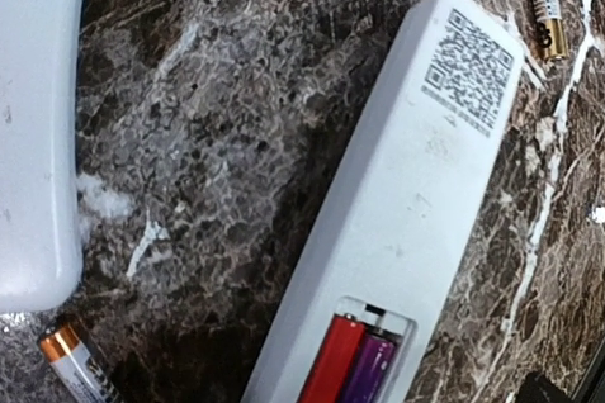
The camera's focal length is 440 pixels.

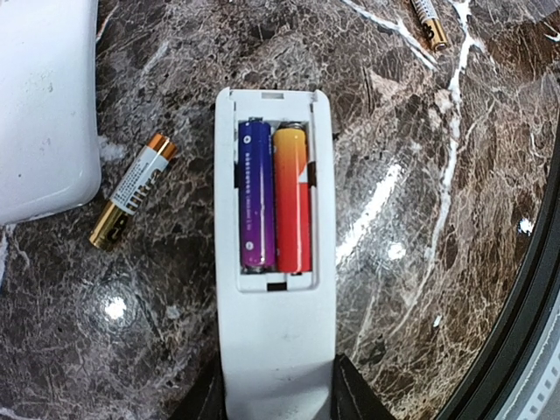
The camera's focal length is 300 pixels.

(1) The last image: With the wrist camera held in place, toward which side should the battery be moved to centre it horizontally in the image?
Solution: right
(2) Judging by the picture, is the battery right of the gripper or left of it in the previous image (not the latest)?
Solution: right
